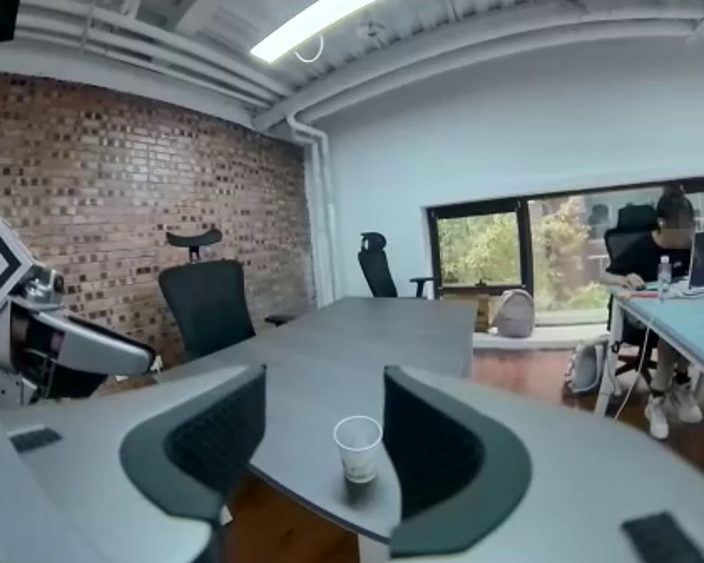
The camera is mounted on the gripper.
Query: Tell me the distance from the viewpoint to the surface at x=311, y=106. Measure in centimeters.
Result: about 202.6 cm
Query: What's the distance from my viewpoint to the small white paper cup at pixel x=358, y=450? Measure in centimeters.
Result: about 33.8 cm
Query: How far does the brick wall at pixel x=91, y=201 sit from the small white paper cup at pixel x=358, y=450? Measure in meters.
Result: about 1.908 m
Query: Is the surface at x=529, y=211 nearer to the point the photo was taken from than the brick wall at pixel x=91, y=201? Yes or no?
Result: no
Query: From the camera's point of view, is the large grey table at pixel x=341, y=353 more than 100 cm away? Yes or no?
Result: no
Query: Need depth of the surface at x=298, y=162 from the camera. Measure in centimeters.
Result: about 270.4 cm
